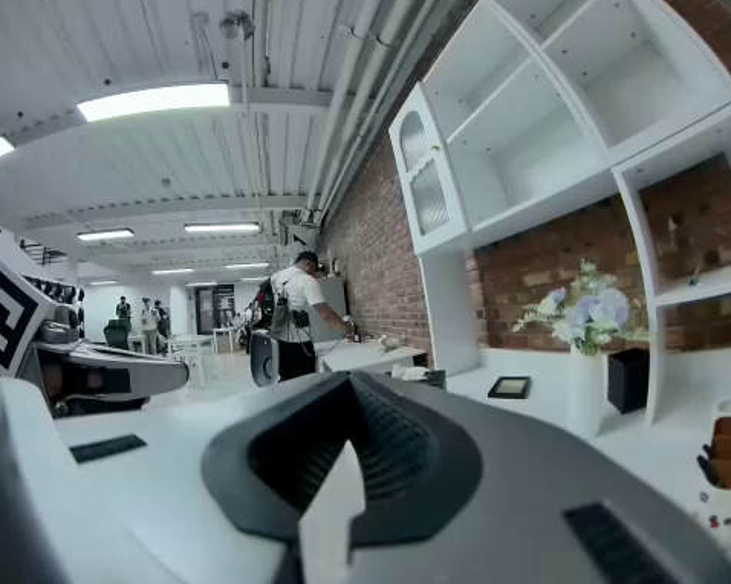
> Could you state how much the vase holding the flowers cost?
The cost of the vase cannot be determined from the photograph.
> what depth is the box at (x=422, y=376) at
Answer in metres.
roughly 0.68 m
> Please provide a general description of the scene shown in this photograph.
The photograph shows a large, brightly lit indoor space with a white ceiling, exposed pipes and a brick wall along the right side. White shelving and a counter holding a vase of flowers stand against the wall, while a person in a white shirt and a dark cap stands further back at a work surface. Several other people and some tables are visible in the distance, and part of a grey and black device fills the foreground.
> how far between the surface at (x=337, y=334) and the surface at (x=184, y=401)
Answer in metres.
roughly 2.08 m
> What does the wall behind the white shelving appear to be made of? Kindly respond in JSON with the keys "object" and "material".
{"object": "wall", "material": "brick"}
